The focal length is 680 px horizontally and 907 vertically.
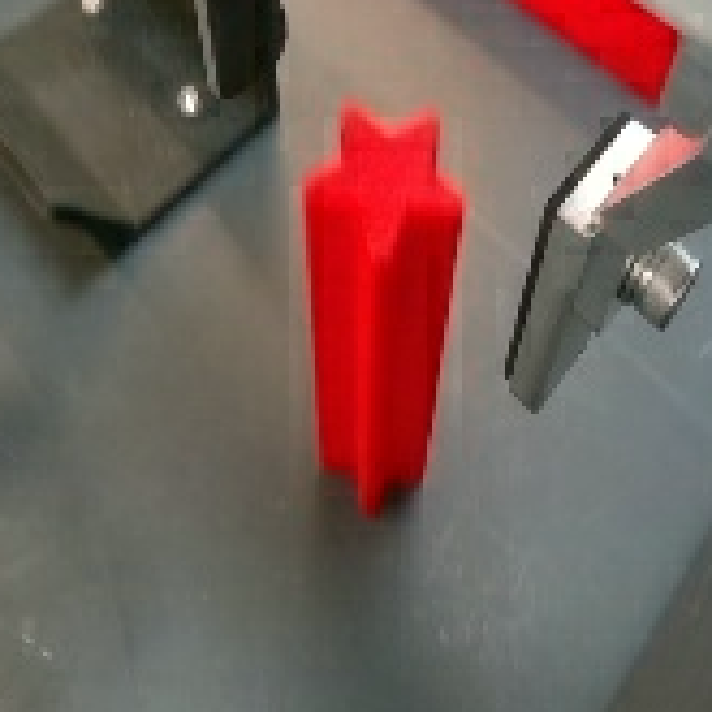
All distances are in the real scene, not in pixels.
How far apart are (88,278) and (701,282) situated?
0.24 meters

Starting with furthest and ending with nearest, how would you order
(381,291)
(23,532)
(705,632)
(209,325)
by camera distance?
(209,325) → (23,532) → (705,632) → (381,291)

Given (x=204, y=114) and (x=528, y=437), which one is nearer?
(x=528, y=437)

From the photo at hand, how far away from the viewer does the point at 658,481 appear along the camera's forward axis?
0.743 feet

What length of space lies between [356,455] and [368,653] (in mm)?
44

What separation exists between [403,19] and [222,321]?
155 mm

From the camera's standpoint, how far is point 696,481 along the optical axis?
0.23m

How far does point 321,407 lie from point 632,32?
0.649 ft

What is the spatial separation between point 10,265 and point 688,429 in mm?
257

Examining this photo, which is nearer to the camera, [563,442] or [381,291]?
[381,291]

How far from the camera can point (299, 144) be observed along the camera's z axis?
29.0 cm

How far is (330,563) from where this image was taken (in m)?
0.21

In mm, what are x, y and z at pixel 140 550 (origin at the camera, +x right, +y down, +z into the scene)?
(-69, 46, 215)

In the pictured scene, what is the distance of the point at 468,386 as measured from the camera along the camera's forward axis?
0.790ft

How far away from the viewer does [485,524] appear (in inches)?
8.66

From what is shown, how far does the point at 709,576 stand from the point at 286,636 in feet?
0.41

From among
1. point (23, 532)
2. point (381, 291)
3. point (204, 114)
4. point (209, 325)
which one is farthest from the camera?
point (204, 114)

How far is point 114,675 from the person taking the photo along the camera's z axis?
200 mm

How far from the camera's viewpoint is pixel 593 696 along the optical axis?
199 mm

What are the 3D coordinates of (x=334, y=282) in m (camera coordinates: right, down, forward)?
(-0.005, -0.014, 0.165)

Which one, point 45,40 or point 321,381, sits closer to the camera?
point 321,381

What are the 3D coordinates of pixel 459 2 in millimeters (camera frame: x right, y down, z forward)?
(52, -133, 332)

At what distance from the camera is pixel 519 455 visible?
23.0 cm
